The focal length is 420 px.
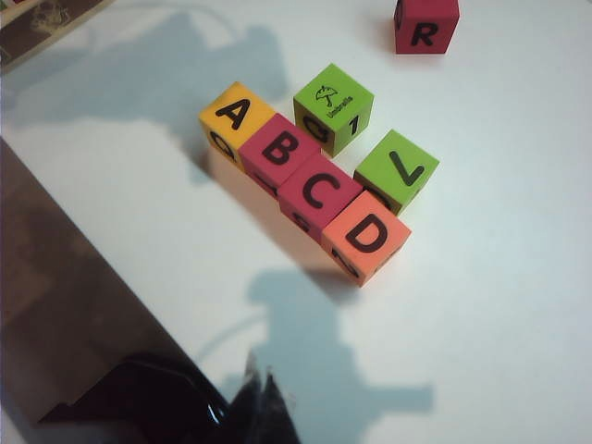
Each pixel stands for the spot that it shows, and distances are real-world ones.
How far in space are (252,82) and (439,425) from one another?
358 millimetres

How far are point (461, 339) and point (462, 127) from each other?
0.659 feet

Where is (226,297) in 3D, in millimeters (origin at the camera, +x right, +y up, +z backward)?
(-65, -67, -366)

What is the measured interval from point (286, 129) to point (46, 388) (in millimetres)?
1095

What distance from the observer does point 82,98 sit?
43.8 centimetres

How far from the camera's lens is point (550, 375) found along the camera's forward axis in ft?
1.107

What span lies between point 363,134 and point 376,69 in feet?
0.254

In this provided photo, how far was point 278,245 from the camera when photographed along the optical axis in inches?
14.95

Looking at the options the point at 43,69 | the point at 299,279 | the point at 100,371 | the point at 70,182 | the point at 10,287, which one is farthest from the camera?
the point at 10,287

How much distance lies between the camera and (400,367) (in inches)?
13.51

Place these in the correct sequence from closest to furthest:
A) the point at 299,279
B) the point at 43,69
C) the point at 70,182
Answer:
the point at 299,279, the point at 70,182, the point at 43,69

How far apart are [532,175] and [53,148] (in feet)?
1.518

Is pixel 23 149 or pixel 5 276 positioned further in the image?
pixel 5 276

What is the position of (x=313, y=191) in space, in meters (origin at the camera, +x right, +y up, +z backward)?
(0.010, 0.024, -0.342)

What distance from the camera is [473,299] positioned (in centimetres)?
35.9

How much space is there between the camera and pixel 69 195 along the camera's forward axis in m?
0.403

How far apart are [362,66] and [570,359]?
0.329m

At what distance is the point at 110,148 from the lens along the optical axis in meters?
0.418

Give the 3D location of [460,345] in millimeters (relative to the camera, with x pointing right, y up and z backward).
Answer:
(130, -103, -347)

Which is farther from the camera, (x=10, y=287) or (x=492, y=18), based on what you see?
(x=10, y=287)

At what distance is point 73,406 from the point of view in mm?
921

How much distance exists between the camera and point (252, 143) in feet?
1.173

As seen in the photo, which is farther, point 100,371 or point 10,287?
point 10,287
